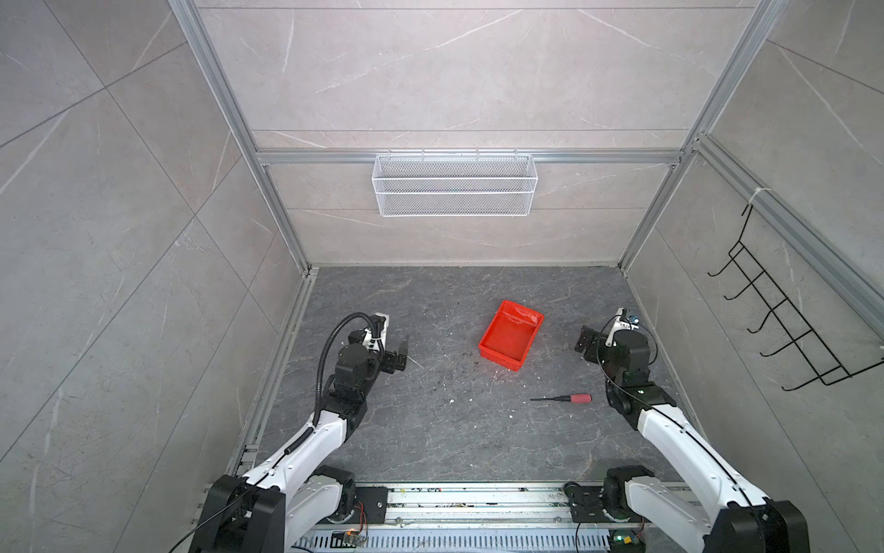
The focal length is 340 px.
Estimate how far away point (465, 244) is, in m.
1.206
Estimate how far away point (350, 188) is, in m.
1.033
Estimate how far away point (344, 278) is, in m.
1.200
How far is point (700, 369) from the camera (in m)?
0.922
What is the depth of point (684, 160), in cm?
93.7
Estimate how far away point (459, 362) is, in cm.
98.4
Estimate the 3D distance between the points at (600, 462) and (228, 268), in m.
1.045
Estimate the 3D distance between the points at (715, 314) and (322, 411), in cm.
98.0
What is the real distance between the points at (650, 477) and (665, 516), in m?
0.109
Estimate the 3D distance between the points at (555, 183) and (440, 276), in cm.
48.3
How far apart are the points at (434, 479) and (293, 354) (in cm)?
54.7
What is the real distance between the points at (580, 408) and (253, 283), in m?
0.975
